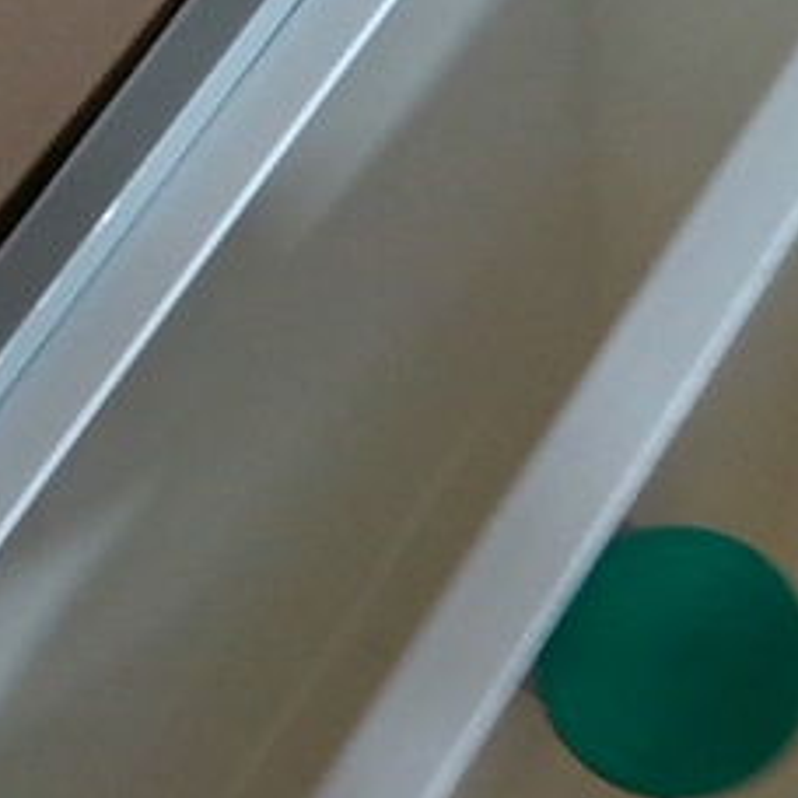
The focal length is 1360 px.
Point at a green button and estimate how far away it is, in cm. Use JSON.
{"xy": [677, 659], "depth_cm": 21.3}
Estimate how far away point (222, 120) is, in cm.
18.5
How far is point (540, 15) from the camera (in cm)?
23.4
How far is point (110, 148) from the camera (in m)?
0.18
